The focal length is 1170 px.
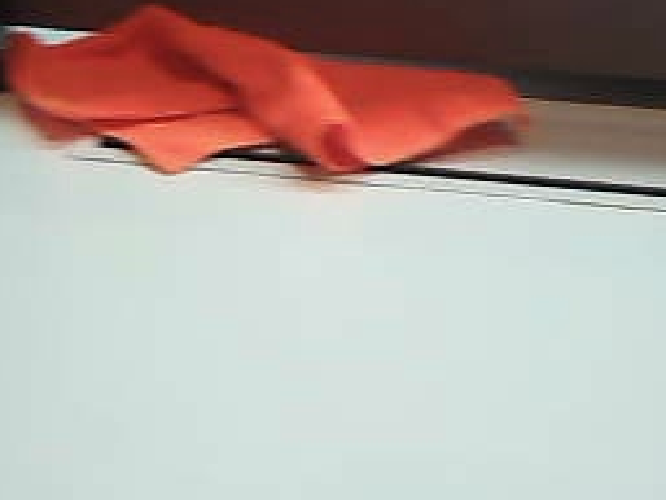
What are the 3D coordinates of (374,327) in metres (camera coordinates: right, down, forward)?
(0.017, 0.031, 0.473)

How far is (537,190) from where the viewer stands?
1.994ft

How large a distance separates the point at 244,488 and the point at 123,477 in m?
0.040

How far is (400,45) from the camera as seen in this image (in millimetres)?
713

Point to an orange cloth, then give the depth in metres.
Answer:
(252,97), 0.644 metres

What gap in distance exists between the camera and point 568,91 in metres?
0.741

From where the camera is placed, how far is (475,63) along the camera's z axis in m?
0.716

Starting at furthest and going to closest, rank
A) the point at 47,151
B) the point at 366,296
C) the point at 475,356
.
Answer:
the point at 47,151 > the point at 366,296 > the point at 475,356

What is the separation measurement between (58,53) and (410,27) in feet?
0.690

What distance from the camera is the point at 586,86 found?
29.25 inches

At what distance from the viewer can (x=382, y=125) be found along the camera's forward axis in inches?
24.85

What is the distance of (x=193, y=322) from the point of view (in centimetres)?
46.8

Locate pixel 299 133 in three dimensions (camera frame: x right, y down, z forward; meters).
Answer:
(-0.017, -0.060, 0.601)

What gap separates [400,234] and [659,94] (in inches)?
10.68

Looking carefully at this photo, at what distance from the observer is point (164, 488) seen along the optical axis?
0.376 metres

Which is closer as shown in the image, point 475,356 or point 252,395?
point 252,395

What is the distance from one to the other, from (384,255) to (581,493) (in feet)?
0.558

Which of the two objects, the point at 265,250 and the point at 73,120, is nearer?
the point at 265,250
